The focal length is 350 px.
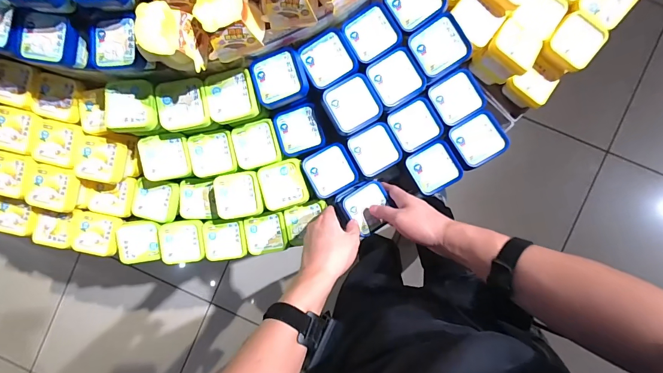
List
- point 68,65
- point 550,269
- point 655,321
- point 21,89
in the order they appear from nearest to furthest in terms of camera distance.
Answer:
point 655,321
point 550,269
point 68,65
point 21,89

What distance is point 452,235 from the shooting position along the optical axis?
435mm

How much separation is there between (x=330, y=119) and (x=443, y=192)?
36.23 inches

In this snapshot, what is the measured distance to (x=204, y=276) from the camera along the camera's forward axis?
1422 millimetres

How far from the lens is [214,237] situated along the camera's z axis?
23.94 inches

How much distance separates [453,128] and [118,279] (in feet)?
4.760

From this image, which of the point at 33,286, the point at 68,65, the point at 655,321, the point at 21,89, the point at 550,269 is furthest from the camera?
the point at 33,286

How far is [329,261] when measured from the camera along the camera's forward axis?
1.431 ft

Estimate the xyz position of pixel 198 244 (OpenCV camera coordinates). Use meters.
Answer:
(-0.235, 0.103, 0.610)

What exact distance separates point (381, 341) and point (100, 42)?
1.747ft

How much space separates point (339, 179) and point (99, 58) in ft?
1.207

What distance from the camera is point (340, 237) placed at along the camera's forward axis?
0.462 metres

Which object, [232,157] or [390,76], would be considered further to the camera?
[232,157]

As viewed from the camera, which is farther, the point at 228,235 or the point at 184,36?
the point at 228,235

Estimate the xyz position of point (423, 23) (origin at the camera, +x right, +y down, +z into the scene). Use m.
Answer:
(0.131, -0.231, 0.489)

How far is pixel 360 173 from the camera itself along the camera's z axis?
54.1cm

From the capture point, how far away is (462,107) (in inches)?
20.91

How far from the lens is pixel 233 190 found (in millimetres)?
559

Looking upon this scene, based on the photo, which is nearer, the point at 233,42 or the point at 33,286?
the point at 233,42

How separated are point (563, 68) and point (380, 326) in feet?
1.653

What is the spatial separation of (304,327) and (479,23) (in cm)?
49.8

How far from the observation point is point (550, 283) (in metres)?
0.349

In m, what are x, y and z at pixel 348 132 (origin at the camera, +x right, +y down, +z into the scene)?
(0.025, -0.080, 0.513)
